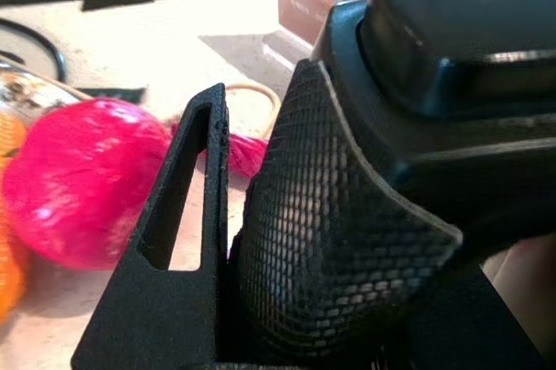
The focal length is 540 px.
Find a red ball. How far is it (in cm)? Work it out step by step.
Location: (84, 166)
Edge pixels: (44, 255), (113, 100)
Size in pixels = √((113 - 44)² + (255 - 100)²) = 170 px
True size ≈ 7.4 cm
Depth = focal length × true size / size in pixels = 540 × 7.4 / 170 = 23.5 cm
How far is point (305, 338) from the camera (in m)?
0.071
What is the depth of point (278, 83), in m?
0.369
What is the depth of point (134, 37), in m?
0.424
